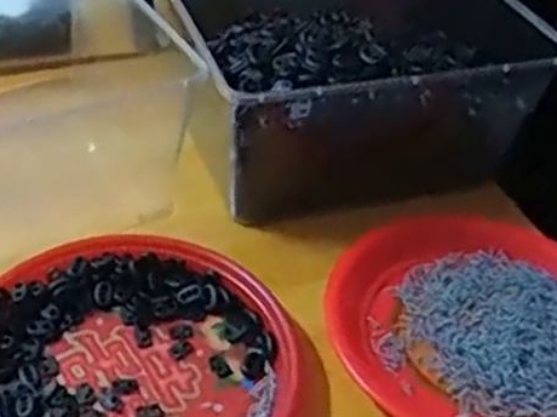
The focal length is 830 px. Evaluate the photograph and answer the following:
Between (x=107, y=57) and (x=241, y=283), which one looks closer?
(x=241, y=283)

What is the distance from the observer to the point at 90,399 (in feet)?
1.84

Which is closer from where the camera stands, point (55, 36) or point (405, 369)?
point (405, 369)

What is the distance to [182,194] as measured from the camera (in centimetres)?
73.6

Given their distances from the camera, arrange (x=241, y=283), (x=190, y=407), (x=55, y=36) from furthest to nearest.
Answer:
1. (x=55, y=36)
2. (x=241, y=283)
3. (x=190, y=407)

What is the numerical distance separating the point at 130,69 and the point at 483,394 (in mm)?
490

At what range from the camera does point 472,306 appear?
0.67m

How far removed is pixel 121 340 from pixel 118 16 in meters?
0.41

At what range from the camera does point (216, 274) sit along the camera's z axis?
25.45 inches

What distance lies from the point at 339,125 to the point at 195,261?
6.43 inches

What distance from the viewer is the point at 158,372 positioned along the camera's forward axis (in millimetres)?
589

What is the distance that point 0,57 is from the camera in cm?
87.1

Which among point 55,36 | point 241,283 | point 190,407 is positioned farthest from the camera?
point 55,36

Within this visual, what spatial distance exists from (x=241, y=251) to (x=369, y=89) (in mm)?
183

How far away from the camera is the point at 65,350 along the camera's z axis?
595 millimetres

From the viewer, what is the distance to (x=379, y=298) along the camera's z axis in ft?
2.21

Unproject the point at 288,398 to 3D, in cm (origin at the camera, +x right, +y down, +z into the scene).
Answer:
(0.6, 13.0, 57.0)

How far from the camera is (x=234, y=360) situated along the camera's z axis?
0.61m

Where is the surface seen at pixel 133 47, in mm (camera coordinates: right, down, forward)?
(-154, -170, 876)

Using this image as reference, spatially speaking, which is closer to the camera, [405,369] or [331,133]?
[405,369]

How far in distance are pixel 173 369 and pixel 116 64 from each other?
1.320ft

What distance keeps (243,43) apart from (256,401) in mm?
313

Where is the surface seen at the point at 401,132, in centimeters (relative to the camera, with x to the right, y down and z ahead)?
(9.8, -6.1, 69.8)
